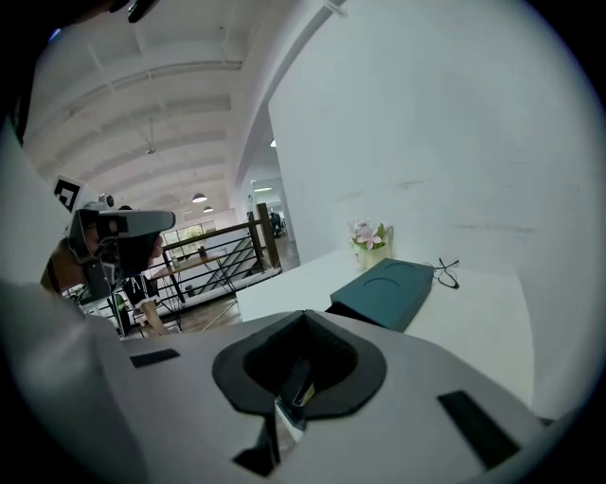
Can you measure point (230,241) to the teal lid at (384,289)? 2.28 m
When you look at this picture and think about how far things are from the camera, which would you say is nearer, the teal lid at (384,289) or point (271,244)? the teal lid at (384,289)
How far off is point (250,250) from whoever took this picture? 2.35 m
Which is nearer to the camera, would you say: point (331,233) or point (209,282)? point (331,233)
